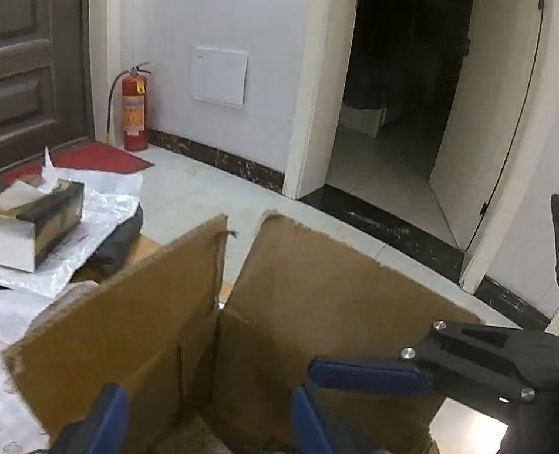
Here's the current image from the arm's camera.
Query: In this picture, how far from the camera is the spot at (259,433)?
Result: Maybe 0.251 meters.
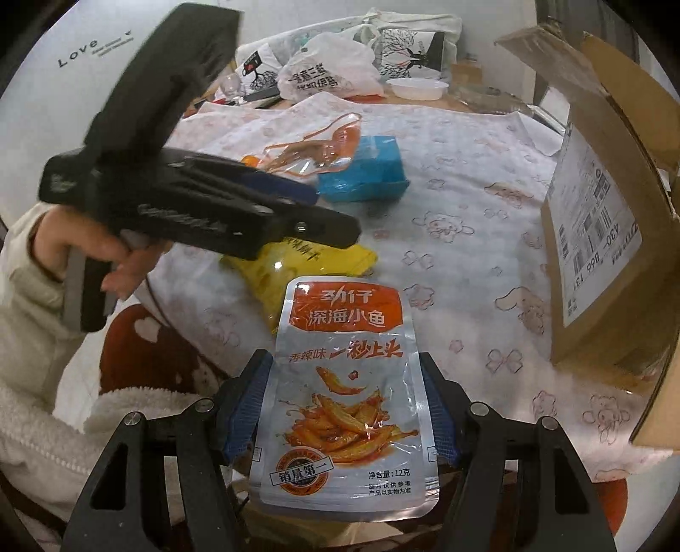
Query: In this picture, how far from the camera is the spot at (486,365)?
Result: Maybe 0.120 meters.
